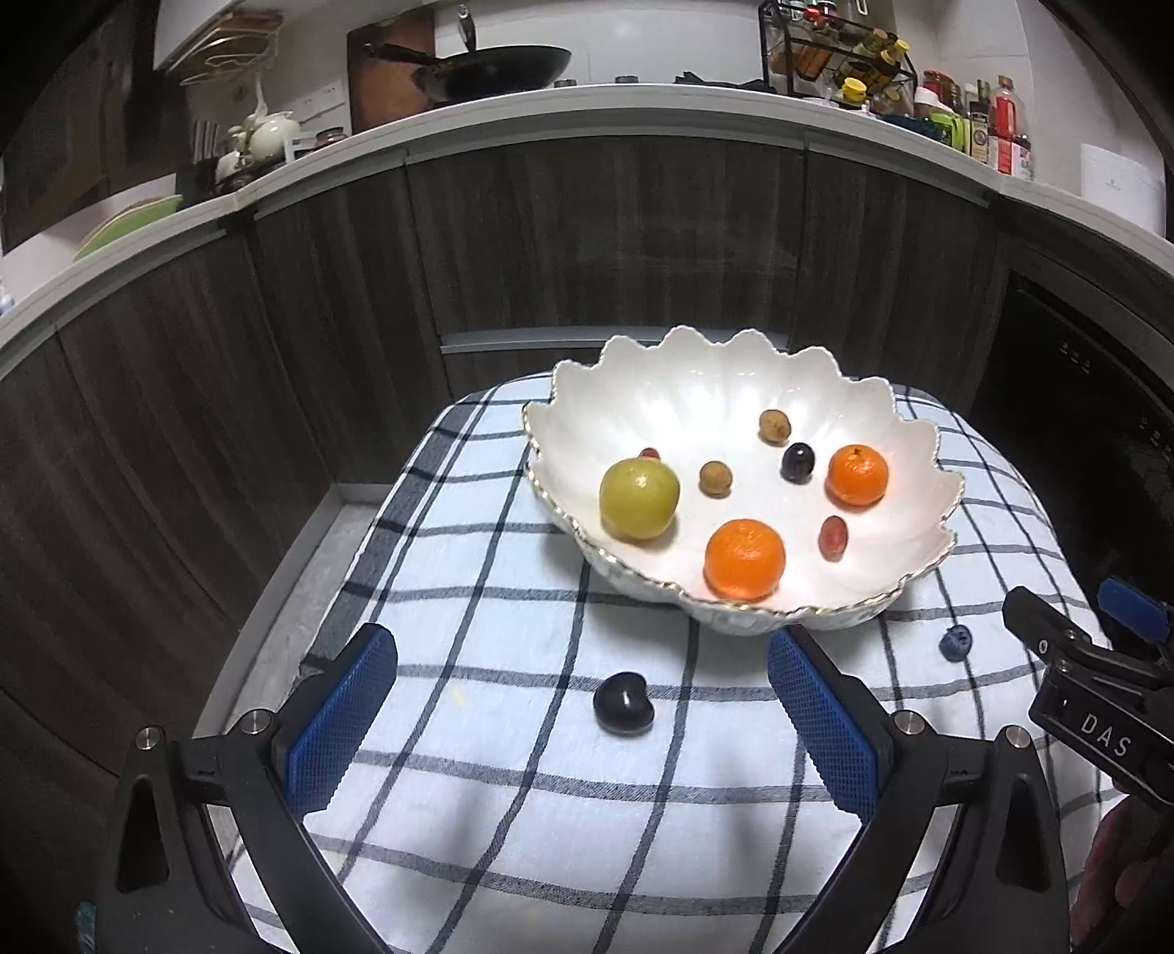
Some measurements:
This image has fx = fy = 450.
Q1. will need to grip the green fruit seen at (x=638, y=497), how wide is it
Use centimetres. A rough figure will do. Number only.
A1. 4

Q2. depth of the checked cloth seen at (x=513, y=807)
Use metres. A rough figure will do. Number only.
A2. 0.16

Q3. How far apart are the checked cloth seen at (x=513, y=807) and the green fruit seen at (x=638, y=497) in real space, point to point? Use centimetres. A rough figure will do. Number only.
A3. 17

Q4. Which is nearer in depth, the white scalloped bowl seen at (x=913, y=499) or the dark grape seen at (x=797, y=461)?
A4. white scalloped bowl

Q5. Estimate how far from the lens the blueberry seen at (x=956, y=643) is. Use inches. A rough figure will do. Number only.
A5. 7

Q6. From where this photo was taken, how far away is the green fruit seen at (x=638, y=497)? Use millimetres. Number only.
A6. 245

